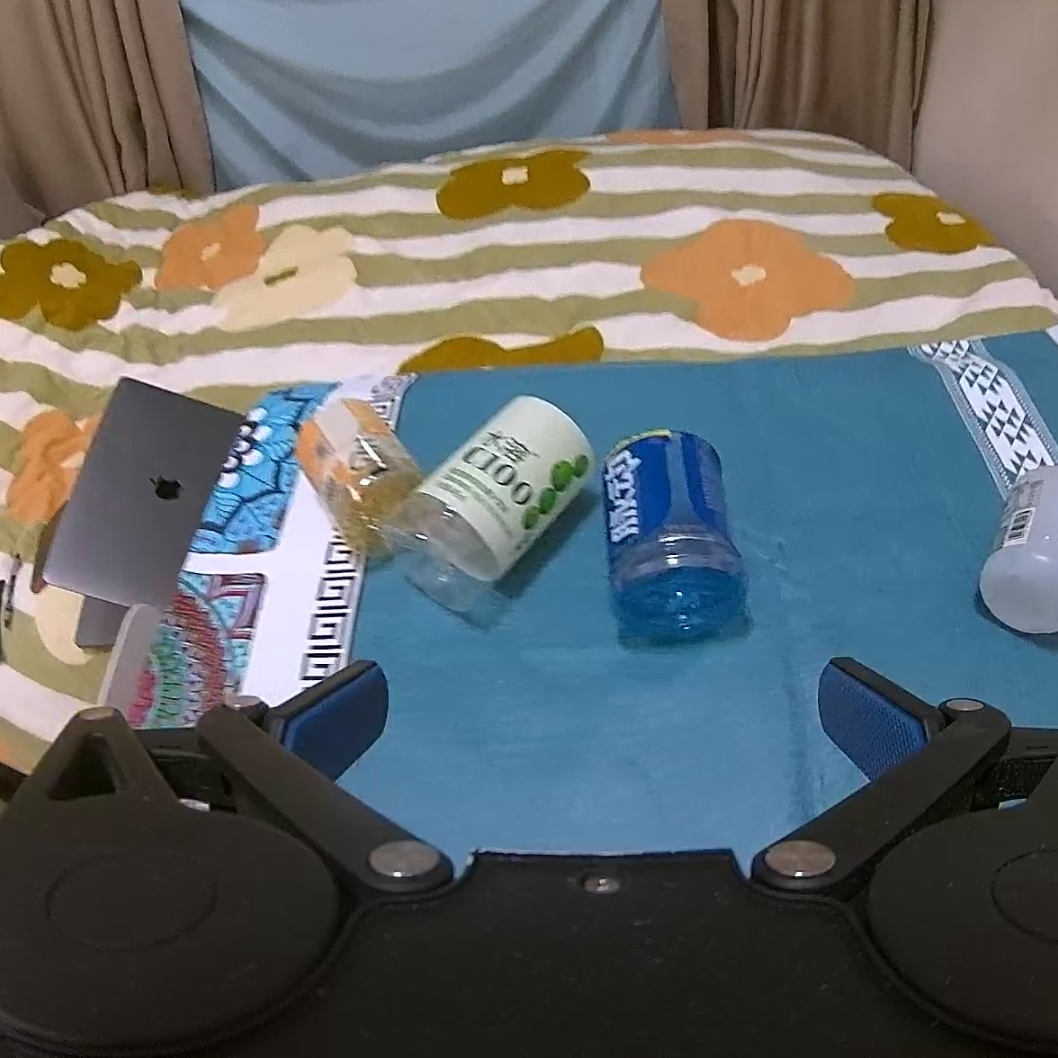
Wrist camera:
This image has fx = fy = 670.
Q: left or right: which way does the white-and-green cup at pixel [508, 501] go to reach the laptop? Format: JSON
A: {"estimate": "left"}
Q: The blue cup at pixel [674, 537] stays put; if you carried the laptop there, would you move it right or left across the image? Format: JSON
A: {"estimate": "right"}
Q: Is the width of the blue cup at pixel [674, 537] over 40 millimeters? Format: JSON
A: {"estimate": true}
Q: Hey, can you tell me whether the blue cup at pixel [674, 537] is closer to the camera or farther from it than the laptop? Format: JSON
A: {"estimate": "closer"}
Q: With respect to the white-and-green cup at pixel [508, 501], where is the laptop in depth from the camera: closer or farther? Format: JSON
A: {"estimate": "farther"}
